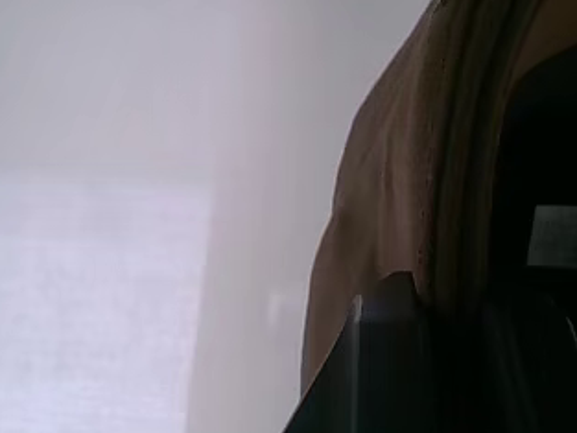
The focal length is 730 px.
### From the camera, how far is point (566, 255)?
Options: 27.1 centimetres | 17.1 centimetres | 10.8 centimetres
17.1 centimetres

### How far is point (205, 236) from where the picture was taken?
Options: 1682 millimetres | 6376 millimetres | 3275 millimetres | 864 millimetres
864 millimetres

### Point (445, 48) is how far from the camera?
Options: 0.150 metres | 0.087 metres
0.087 metres

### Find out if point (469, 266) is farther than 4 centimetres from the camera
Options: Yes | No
Yes

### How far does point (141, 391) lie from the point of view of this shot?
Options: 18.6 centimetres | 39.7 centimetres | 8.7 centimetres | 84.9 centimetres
84.9 centimetres

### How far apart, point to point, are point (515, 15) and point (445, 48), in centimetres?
1.0 centimetres

